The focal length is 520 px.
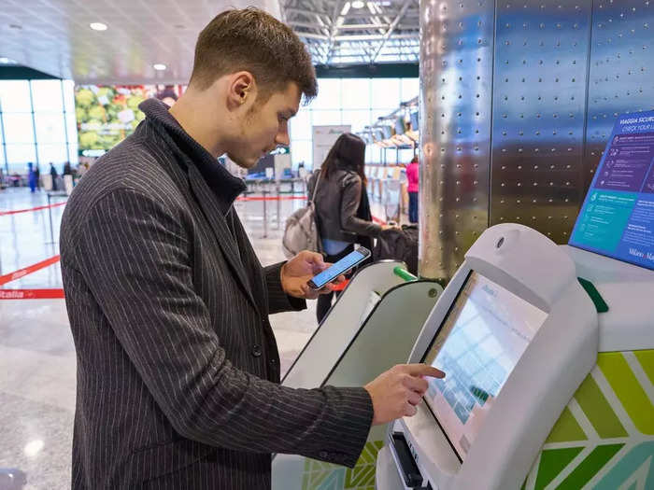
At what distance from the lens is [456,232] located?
1896mm

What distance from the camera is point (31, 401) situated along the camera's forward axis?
325 cm

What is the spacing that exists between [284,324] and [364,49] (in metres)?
16.1

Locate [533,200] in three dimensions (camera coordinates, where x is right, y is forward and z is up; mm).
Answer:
(713, 1802, 154)

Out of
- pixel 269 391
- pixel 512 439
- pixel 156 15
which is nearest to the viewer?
pixel 512 439

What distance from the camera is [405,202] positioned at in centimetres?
1202

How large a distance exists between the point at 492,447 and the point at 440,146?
52.2 inches

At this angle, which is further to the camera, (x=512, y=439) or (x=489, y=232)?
(x=489, y=232)

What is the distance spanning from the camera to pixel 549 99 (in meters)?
1.73

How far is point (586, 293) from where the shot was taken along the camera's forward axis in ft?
2.46

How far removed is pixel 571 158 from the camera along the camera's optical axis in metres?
1.76

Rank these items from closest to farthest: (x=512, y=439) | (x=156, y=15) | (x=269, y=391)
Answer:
1. (x=512, y=439)
2. (x=269, y=391)
3. (x=156, y=15)

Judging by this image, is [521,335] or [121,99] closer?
[521,335]

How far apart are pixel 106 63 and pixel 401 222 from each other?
8.48 m

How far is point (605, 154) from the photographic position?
1.22m

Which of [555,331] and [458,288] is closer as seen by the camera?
[555,331]

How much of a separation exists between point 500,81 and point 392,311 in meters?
0.85

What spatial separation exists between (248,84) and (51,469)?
246 centimetres

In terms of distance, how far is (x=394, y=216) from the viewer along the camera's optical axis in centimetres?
972

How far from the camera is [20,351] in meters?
4.06

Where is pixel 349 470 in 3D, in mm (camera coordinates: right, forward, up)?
(70, 1595, -689)

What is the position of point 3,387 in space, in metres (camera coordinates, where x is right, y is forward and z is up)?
(-2.13, 3.45, -0.94)

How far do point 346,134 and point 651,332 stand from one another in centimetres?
297
